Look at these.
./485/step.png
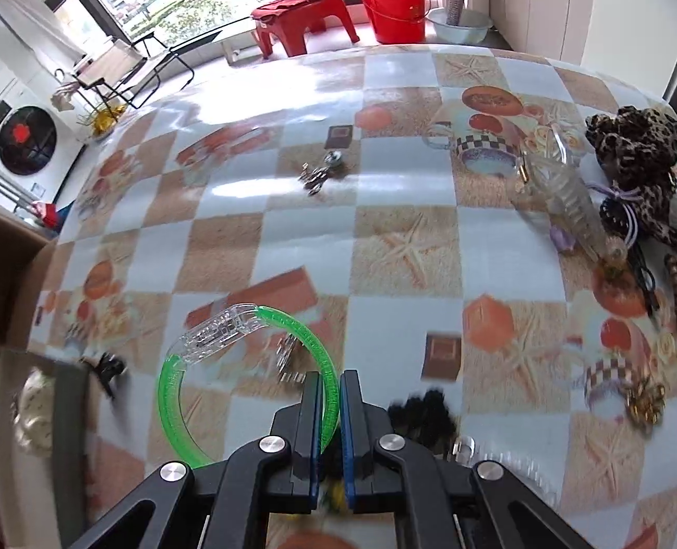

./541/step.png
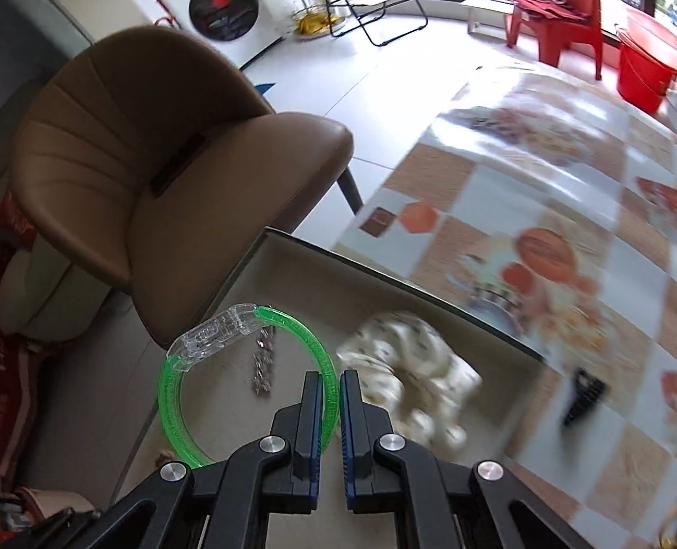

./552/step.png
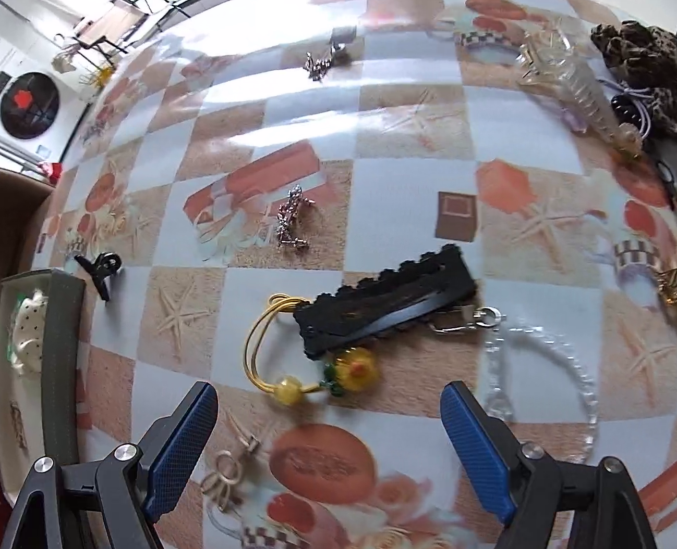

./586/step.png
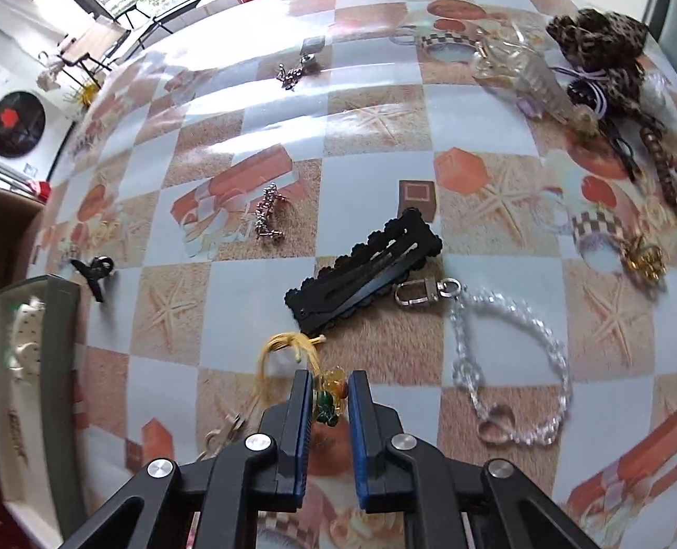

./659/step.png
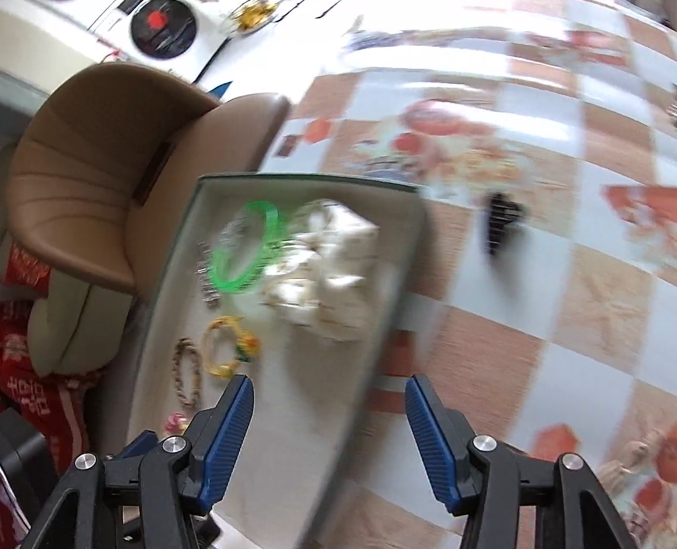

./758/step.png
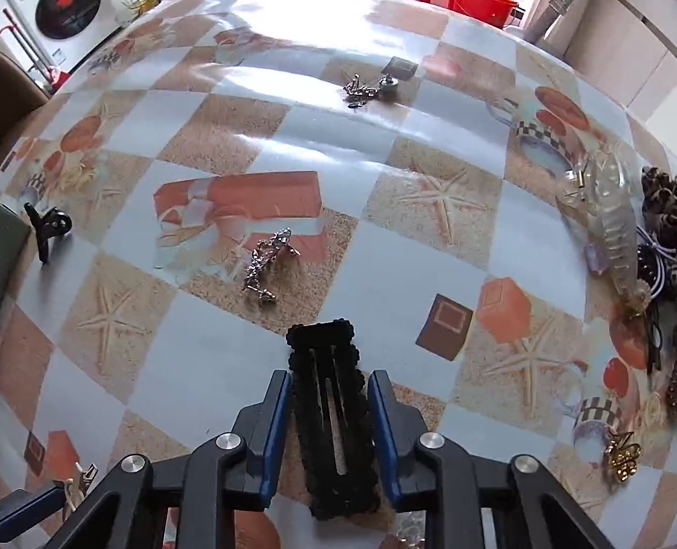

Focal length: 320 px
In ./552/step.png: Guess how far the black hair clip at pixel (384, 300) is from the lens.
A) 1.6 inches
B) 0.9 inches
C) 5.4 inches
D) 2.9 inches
C
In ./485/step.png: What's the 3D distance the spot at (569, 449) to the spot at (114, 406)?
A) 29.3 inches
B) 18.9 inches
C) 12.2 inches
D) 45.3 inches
C
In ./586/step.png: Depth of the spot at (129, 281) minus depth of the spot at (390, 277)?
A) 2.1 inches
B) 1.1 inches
A
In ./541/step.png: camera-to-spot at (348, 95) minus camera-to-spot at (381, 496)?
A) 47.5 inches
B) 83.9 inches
A
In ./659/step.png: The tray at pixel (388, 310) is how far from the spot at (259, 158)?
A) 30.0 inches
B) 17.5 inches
B
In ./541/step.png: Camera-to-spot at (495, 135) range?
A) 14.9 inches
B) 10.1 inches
B
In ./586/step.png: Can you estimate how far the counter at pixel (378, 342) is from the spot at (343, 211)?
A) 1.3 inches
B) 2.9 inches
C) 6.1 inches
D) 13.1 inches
B
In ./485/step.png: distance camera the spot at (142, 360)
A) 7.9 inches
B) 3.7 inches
A
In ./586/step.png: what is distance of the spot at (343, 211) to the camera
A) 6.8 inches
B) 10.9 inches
A
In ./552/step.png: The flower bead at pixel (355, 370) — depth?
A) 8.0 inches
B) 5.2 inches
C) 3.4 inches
B
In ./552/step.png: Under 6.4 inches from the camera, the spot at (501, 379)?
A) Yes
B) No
A
